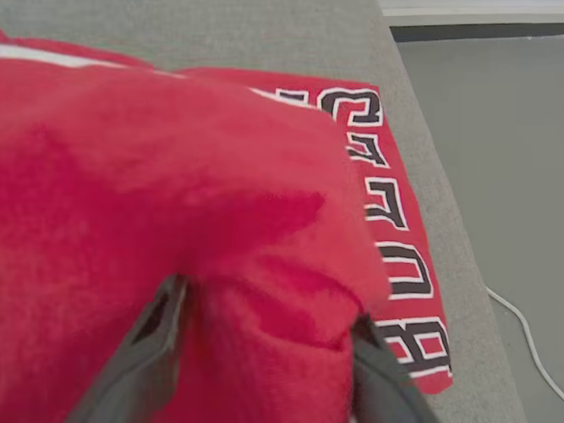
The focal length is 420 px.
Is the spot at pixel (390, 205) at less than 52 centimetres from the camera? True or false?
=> True
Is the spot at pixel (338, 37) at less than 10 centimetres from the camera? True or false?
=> False
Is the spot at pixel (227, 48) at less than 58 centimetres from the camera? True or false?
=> True
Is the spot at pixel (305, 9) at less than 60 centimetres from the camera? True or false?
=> True
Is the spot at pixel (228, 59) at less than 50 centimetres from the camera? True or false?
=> True
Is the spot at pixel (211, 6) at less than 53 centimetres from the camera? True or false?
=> True
